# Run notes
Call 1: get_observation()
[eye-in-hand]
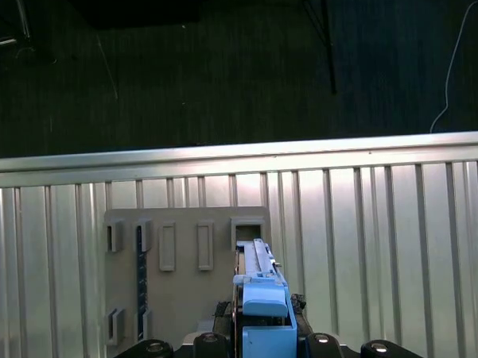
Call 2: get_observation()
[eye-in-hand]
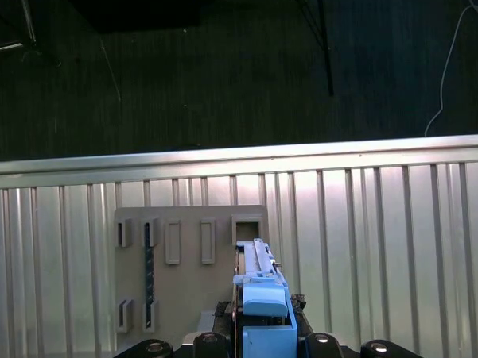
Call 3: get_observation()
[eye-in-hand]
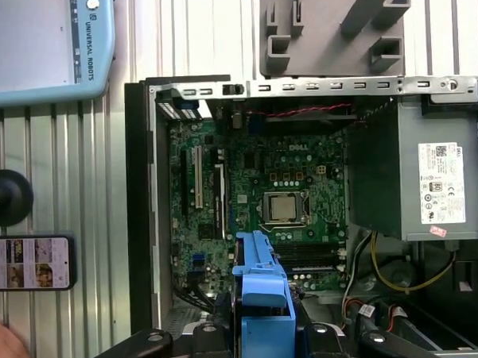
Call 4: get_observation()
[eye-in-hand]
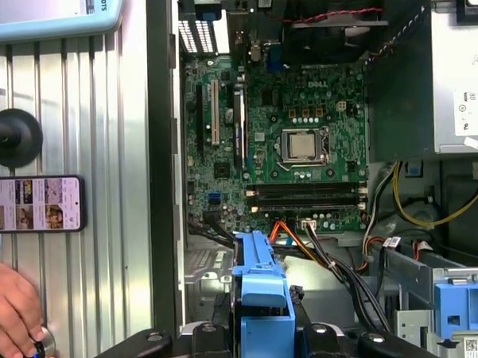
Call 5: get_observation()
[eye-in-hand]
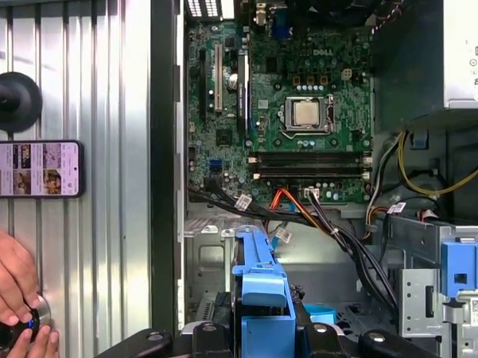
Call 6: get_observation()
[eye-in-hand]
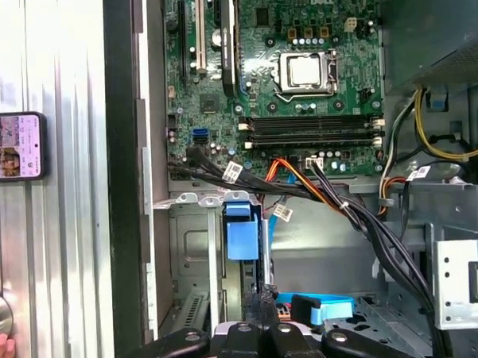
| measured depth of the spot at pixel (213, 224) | 0.2m |
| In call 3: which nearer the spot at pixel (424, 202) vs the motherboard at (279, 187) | The spot at pixel (424, 202) |
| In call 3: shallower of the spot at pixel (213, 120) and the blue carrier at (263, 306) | The blue carrier at (263, 306) |
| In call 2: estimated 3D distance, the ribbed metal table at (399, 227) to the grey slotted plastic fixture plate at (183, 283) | 0.3m |
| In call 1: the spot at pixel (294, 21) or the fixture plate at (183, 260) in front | The fixture plate at (183, 260) |
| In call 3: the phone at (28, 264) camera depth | 0.4m |
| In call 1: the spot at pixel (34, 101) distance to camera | 1.2m |
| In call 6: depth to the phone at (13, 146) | 0.4m |
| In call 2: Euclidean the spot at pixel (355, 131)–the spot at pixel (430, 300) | 0.9m |
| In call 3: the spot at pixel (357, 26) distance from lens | 0.4m |
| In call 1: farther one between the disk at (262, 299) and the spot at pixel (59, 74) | The spot at pixel (59, 74) |
